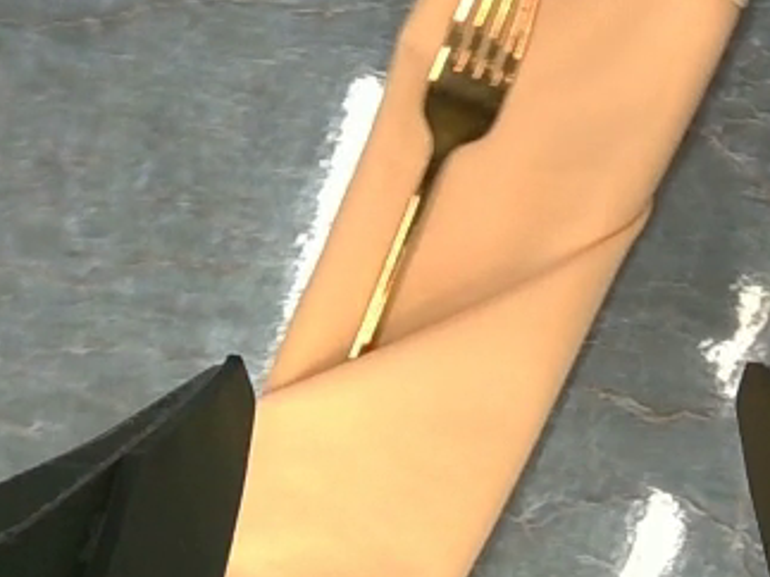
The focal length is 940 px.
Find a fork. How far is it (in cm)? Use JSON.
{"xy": [480, 53], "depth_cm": 28.2}
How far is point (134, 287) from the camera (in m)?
0.321
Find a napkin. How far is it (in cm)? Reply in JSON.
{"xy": [392, 451], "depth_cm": 29.0}
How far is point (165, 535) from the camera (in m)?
0.111
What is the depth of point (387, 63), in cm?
30.0
